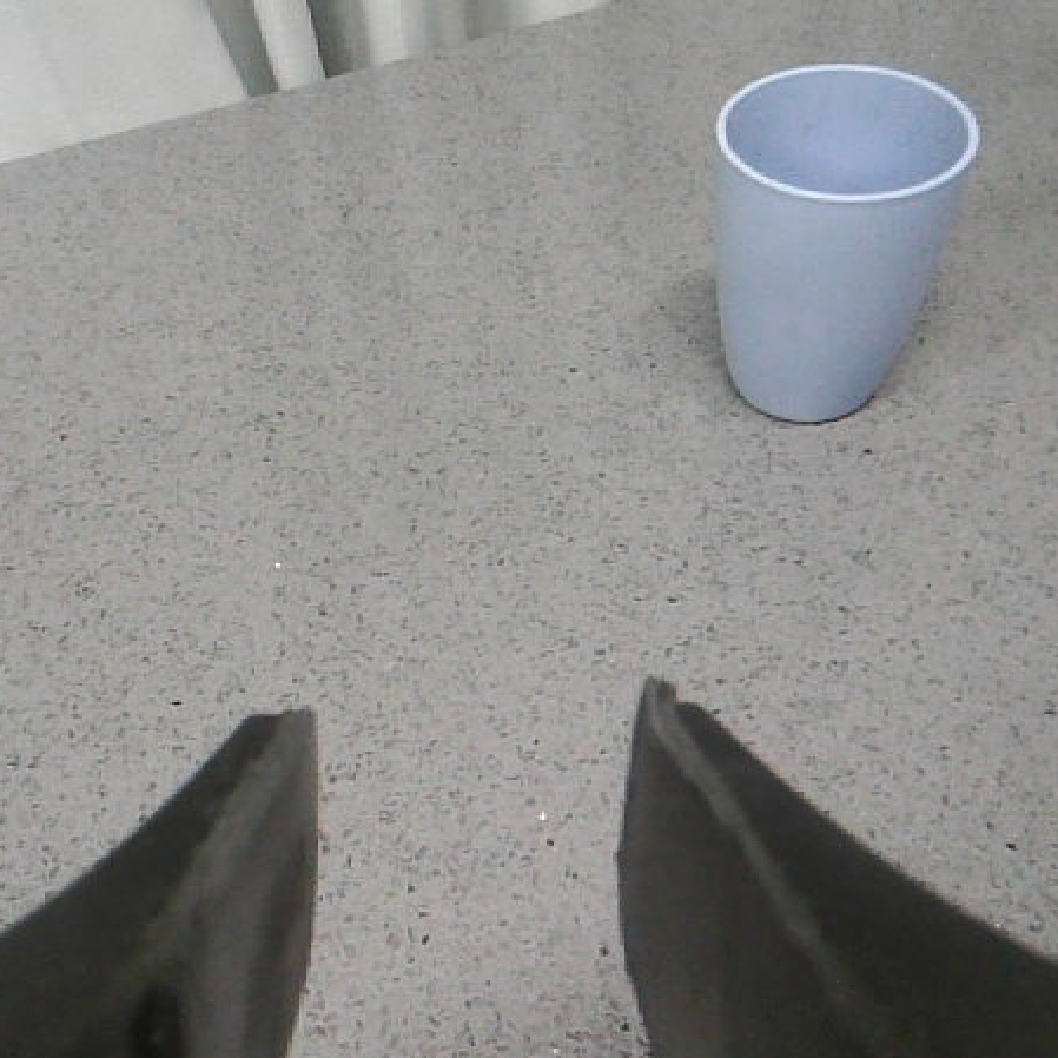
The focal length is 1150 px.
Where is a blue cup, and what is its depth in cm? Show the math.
Location: (844, 163)
Edge pixels: (754, 406), (870, 67)
Span in the image = √((870 - 754)² + (406 - 67)²) = 358 px
Real span ≈ 11.9 cm
Depth = focal length · real span / span in the image = 1150 · 11.9 / 358 = 38.2 cm
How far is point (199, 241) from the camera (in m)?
0.542
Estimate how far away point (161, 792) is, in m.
0.352
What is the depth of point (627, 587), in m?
0.385
